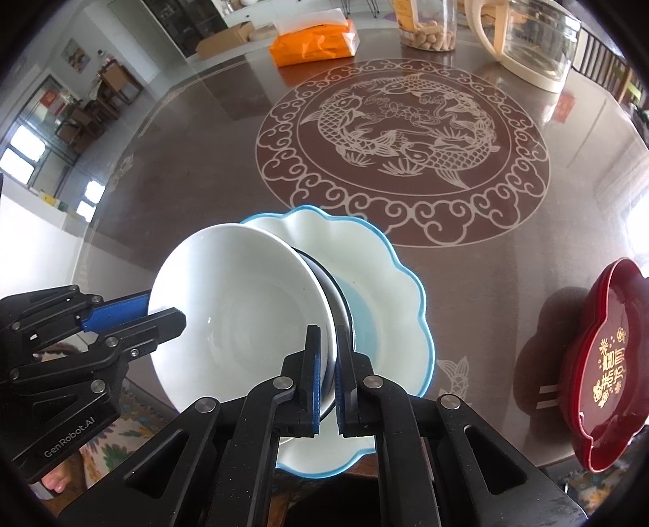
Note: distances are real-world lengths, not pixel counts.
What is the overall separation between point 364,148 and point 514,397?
0.877 feet

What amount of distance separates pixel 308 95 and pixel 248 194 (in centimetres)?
17.4

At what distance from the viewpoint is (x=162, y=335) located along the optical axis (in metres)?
0.114

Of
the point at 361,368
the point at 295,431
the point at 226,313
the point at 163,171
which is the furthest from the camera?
the point at 163,171

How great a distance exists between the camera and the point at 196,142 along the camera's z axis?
32.2cm

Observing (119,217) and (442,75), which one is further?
(119,217)

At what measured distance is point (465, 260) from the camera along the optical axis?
0.574 ft

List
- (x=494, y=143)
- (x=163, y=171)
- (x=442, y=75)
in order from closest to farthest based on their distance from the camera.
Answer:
(x=494, y=143)
(x=442, y=75)
(x=163, y=171)

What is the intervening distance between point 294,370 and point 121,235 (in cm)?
40.1

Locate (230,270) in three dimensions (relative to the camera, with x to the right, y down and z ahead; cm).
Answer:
(-5.1, 0.1, 13.6)

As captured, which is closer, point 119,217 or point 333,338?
point 333,338

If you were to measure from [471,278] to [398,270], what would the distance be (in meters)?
0.081

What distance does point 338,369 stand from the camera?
0.088 meters

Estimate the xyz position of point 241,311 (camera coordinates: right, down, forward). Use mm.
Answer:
(-48, 26, 144)

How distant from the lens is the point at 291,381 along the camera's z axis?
0.077 meters

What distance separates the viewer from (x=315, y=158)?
243mm

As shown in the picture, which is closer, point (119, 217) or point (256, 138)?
point (256, 138)

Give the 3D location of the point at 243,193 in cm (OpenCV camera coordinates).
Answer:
(-8.4, -8.1, 25.4)

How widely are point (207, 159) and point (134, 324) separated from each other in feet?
0.896

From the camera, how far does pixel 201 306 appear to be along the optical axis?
0.460 ft

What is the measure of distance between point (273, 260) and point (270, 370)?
0.217 feet

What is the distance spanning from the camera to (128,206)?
333mm

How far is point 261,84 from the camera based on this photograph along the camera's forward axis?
335mm
